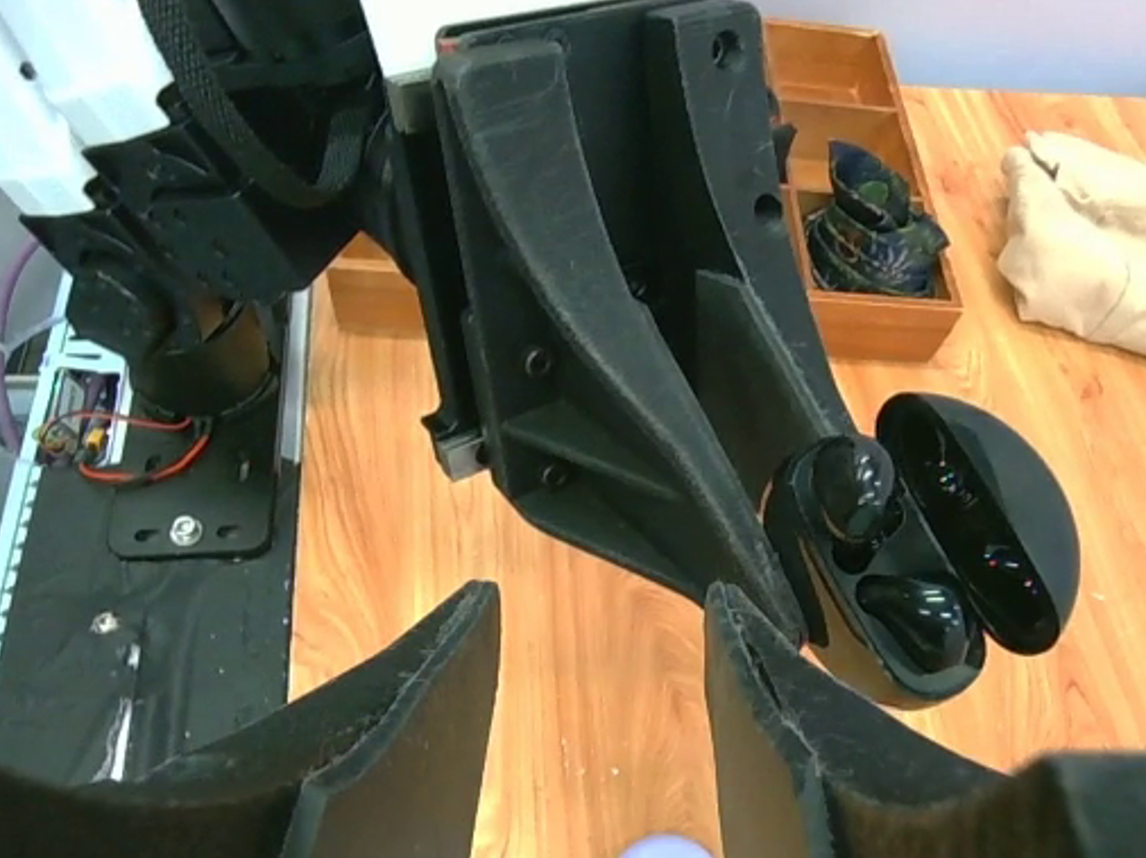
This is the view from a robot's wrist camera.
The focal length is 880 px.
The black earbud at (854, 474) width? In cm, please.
I'd put it at 1.2 centimeters.
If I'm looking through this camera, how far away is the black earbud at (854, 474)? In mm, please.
I'd estimate 148 millimeters.
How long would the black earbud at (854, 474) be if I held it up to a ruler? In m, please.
Probably 0.020 meters.
